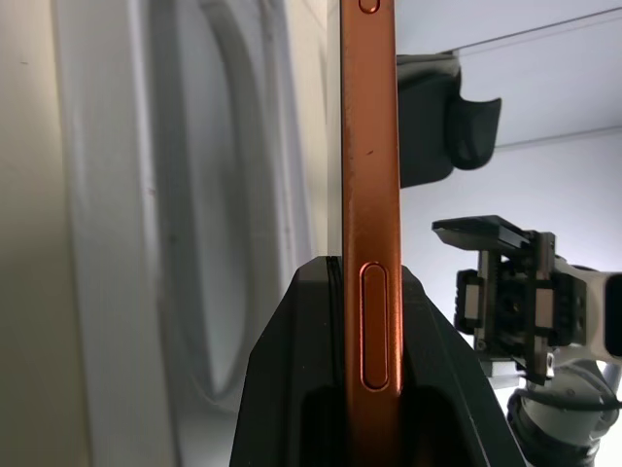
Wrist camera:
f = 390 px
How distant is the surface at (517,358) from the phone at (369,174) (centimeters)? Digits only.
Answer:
17.9
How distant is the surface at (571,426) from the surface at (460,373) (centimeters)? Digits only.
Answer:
31.2
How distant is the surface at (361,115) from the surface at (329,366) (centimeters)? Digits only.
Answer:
4.2
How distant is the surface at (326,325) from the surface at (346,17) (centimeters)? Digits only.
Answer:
5.4
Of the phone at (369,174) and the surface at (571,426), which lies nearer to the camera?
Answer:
phone at (369,174)
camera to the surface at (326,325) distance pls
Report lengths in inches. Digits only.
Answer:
2.7
